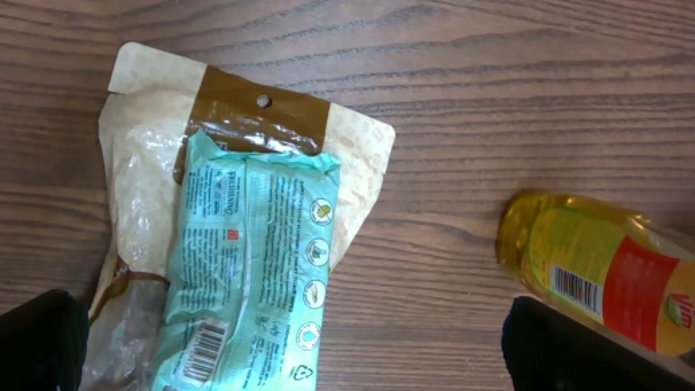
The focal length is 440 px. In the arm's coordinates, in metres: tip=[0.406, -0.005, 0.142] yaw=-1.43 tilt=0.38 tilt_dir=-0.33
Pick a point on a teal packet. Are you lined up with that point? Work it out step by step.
Teal packet: at (256, 209)
Where the gripper would land: (245, 208)
Error right in the image ≈ 0.004 m
Error up in the image ≈ -0.001 m
Image right, in the arm's axes = (cos(yaw), sin(yaw)) = (cos(-1.43), sin(-1.43)) = (0.140, -0.990)
Image up, in the arm's axes = (-sin(yaw), cos(yaw)) = (0.990, 0.140)
Move = error right · image right + error up · image up = 0.004 · (0.140, -0.990) + (-0.001) · (0.990, 0.140) = (0.000, -0.004) m
Target = tip + move = (0.406, -0.005) + (0.000, -0.004) = (0.406, -0.009) m
Length of the move = √(0.000² + (-0.004)²) = 0.004 m
Lined up (within 0.02 m)? 0.004 < 0.02, so yes
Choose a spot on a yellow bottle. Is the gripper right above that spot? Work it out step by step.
Yellow bottle: at (587, 253)
Where the gripper would land: (245, 208)
Error right in the image ≈ 0.173 m
Error up in the image ≈ -0.028 m
Image right, in the arm's axes = (cos(yaw), sin(yaw)) = (cos(-1.43), sin(-1.43)) = (0.140, -0.990)
Image up, in the arm's axes = (-sin(yaw), cos(yaw)) = (0.990, 0.140)
Move = error right · image right + error up · image up = 0.173 · (0.140, -0.990) + (-0.028) · (0.990, 0.140) = (-0.003, -0.175) m
Target = tip + move = (0.406, -0.005) + (-0.003, -0.175) = (0.403, -0.180) m
Length of the move = √((-0.003)² + (-0.175)²) = 0.175 m
Lined up (within 0.02 m)? 0.175 ≥ 0.02, so no
